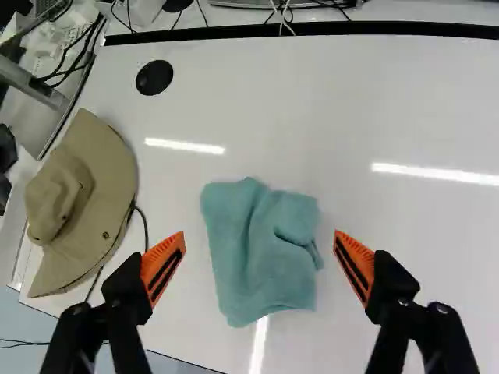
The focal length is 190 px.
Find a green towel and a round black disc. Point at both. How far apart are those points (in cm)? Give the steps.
Green towel: pixel (266, 257), depth ≈ 23.6 cm
Round black disc: pixel (154, 77), depth ≈ 40.3 cm
Offset in the image plane ≈ 40.9 cm
Depth offset = 40.3 − 23.6 = 16.7 cm
Distance = √(offset in the image plane² + depth offset²) = √(40.9² + 16.7²) = 44.2 cm
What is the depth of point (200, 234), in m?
0.316
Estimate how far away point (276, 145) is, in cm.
32.8
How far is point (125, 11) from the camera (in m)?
0.404
